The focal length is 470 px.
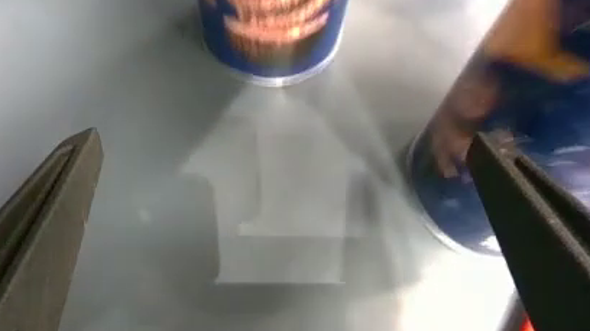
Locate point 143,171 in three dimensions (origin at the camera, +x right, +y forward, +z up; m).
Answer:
(-0.066, 0.201, -0.003)

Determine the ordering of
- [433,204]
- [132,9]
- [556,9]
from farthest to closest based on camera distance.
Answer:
[132,9], [433,204], [556,9]

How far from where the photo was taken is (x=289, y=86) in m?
0.225

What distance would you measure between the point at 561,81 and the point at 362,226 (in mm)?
98

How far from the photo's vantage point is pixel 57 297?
3.61 inches

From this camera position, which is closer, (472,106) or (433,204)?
(472,106)

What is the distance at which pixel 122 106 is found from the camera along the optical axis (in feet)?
0.706

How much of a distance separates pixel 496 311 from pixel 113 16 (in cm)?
22.1

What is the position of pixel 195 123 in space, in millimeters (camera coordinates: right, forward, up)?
(-45, 213, 19)

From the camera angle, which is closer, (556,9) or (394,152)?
(556,9)

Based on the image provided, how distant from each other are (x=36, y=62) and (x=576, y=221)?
0.754ft

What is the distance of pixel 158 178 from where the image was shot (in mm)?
200

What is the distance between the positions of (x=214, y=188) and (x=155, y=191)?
0.083 feet

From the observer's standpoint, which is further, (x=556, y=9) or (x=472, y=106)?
(x=472, y=106)

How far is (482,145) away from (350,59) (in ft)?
0.394

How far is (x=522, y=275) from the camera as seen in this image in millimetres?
106

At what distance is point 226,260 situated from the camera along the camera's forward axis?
186 millimetres

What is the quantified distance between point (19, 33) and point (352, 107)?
172 millimetres

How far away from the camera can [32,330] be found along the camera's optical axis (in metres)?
0.081

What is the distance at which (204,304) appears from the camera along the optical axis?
0.179 m

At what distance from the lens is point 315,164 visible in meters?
0.207

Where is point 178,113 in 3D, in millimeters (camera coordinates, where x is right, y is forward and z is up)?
(-54, 215, 24)

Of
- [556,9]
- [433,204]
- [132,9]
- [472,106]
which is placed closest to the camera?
[556,9]
